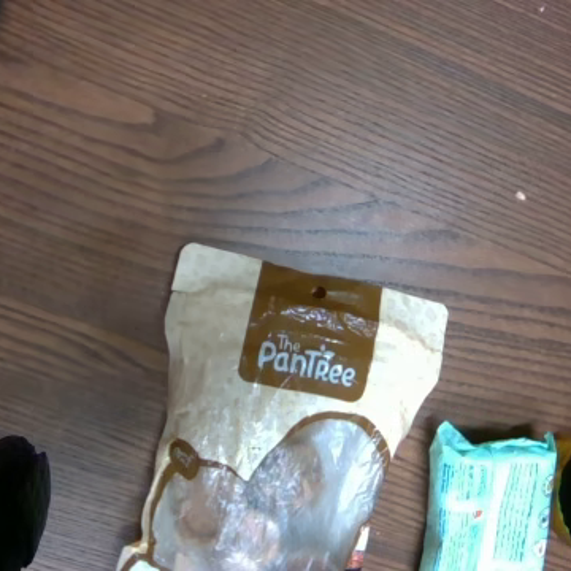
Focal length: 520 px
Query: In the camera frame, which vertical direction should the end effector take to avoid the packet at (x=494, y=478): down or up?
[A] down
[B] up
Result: [B] up
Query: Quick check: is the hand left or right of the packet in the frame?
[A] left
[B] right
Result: [A] left
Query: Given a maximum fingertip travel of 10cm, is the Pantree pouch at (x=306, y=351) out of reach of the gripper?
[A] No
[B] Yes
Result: [B] Yes
